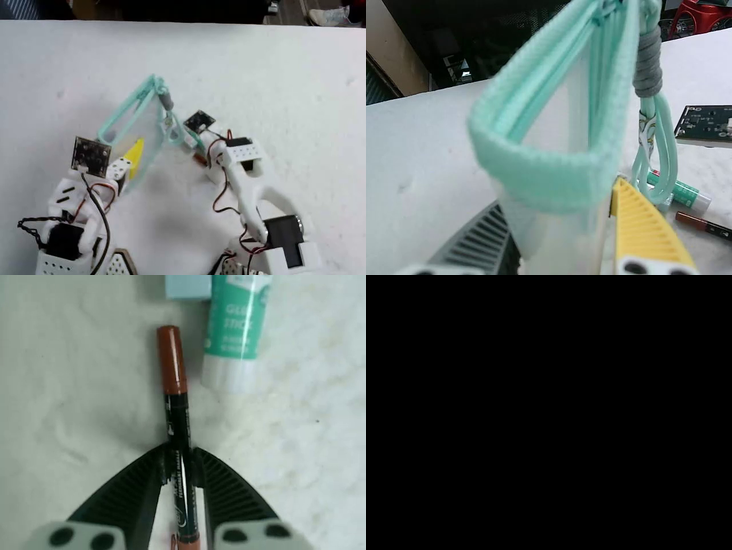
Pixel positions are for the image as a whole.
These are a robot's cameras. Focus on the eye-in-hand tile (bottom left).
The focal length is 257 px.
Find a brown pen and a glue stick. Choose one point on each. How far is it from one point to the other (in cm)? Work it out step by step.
Brown pen: at (174, 384), depth: about 12.0 cm
Glue stick: at (235, 326), depth: about 10.0 cm
Difference across the image: about 3.2 cm
Depth difference = 12.0 - 10.0 = 2.0 cm
Straight-line distance = sqrt(difference across the image^2 + depth difference^2) = sqrt(3.2^2 + 2.0^2) = 3.8 cm
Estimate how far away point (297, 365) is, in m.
0.120
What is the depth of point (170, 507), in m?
0.151
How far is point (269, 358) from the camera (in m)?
0.119
